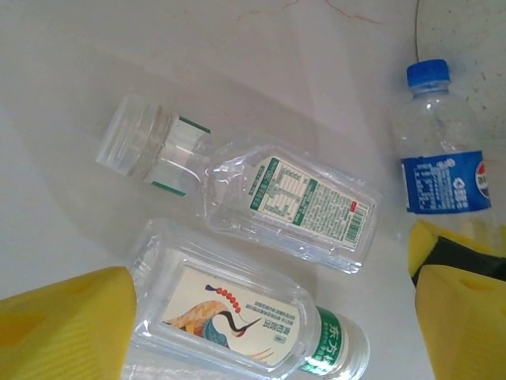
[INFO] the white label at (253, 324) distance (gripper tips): 11.6 centimetres.
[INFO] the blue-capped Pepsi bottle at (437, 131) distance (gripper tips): 23.4 centimetres.
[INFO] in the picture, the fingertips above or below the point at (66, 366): Above.
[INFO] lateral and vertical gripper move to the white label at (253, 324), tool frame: Left by 1.0 centimetres, then down by 9.5 centimetres.
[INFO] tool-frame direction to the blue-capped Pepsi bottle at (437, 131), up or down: Down.
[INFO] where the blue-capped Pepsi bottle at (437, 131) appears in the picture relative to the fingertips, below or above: Above.
